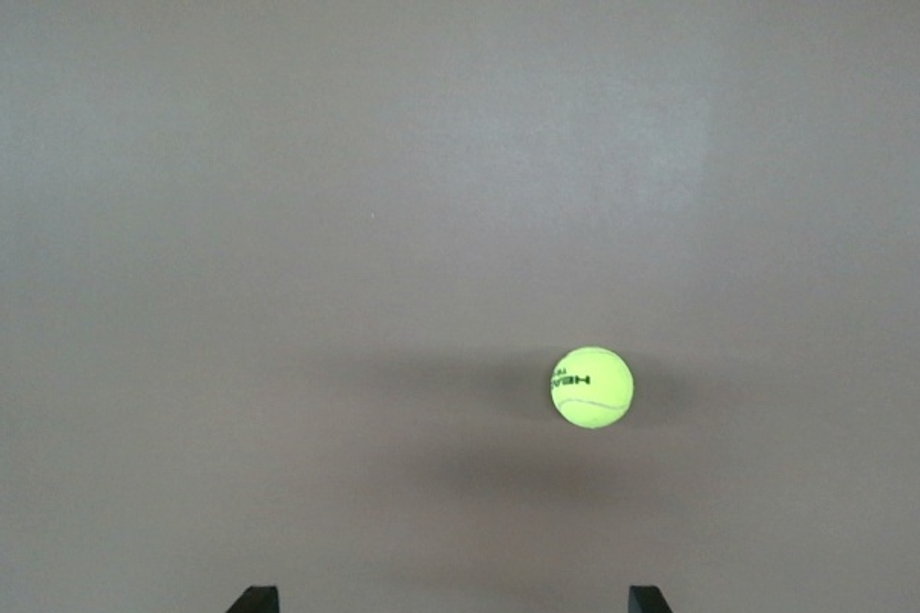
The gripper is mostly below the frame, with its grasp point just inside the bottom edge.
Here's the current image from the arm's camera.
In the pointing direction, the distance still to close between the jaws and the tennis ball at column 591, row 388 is 0.291 m.
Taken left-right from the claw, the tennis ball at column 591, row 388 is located 0.085 m to the right.
